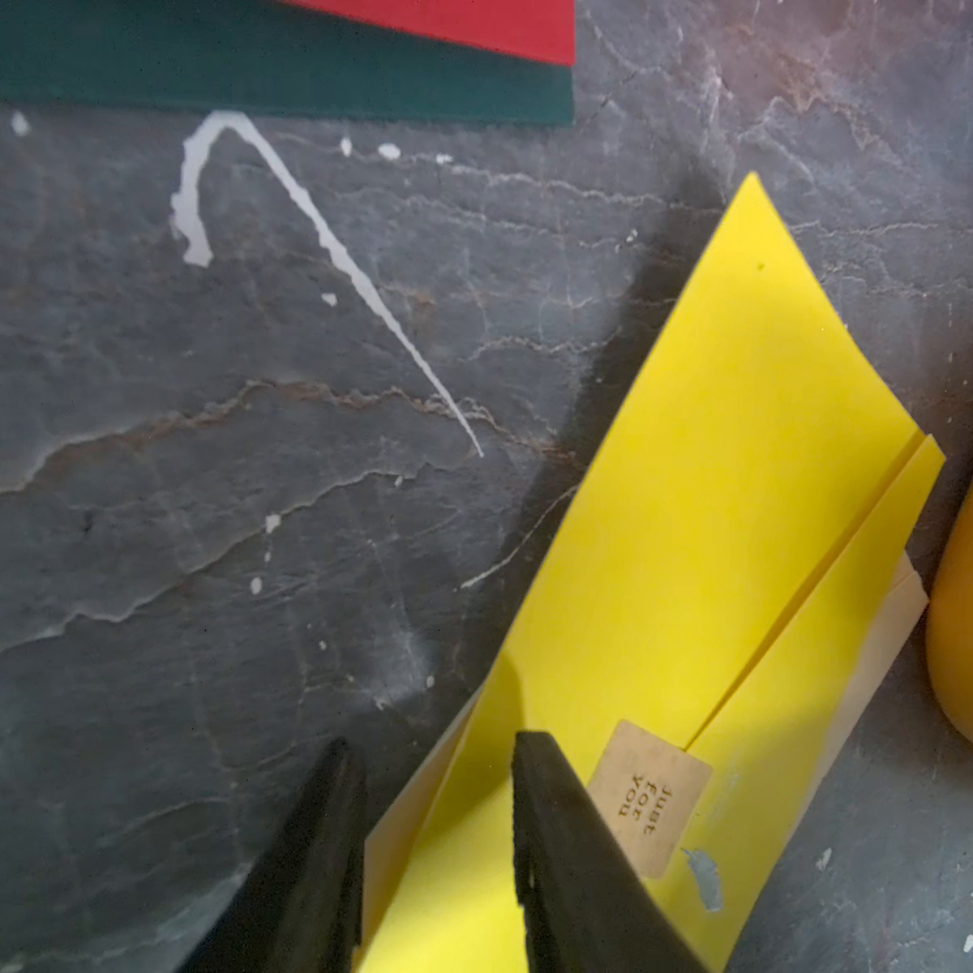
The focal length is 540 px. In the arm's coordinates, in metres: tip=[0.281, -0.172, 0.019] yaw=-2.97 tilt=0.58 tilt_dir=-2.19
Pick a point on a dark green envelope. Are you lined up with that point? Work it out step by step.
Dark green envelope: at (80, 75)
Going straight down, the gripper lands at: (421, 750)
Gap right in the image ≈ -0.049 m
Gap up in the image ≈ 0.101 m
Image right, in the arm's axes = (cos(yaw), sin(yaw)) = (cos(-2.97), sin(-2.97)) = (-0.985, -0.171)
Image up, in the arm's axes = (-sin(yaw), cos(yaw)) = (0.171, -0.985)
Move = gap right · image right + gap up · image up = -0.049 · (-0.985, -0.171) + 0.101 · (0.171, -0.985) = (0.066, -0.091) m
Goal = tip + move = (0.281, -0.172) + (0.066, -0.091) = (0.347, -0.263) m
Length of the move = √(0.066² + (-0.091)²) = 0.112 m
Lined up (within 0.02 m)? 0.112 ≥ 0.02, so no
